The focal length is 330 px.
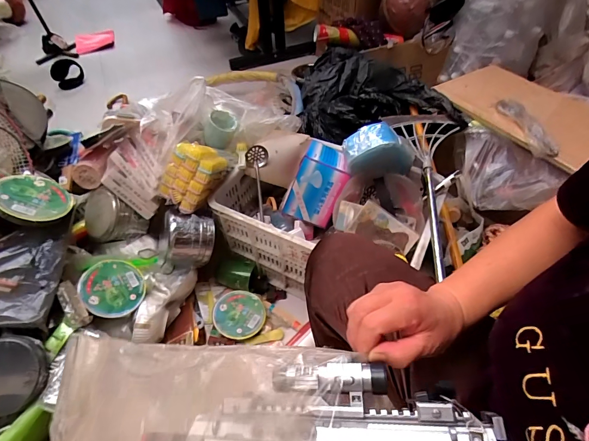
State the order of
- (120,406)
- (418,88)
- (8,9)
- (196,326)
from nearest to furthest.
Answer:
(120,406), (196,326), (418,88), (8,9)

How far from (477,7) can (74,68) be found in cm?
185.1

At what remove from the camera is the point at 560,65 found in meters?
1.236

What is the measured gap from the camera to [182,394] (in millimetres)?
331

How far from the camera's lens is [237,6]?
2.177 metres

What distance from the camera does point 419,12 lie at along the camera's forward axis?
1.389 metres

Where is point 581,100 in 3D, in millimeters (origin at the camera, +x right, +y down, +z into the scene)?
(843, -355, 989)

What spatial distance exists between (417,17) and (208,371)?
1.600 metres

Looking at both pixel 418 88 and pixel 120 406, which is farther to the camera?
pixel 418 88

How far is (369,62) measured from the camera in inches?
48.03

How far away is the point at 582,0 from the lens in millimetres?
1111

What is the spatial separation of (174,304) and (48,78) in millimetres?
1491

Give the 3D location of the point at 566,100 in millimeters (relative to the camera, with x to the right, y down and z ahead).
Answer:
(827, -366, 1024)

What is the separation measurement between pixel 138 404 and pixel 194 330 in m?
0.479

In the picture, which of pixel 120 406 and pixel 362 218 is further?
pixel 362 218

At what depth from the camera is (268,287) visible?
0.979 metres

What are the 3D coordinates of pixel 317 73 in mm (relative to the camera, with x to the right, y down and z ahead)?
(87, -569, 1269)

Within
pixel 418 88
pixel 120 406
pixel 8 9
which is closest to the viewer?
pixel 120 406

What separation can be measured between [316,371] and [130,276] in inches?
24.80

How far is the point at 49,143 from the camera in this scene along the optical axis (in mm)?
820

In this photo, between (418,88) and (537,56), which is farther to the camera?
(537,56)

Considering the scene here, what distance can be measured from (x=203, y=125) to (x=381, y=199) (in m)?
0.539

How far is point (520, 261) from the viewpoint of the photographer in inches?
14.09
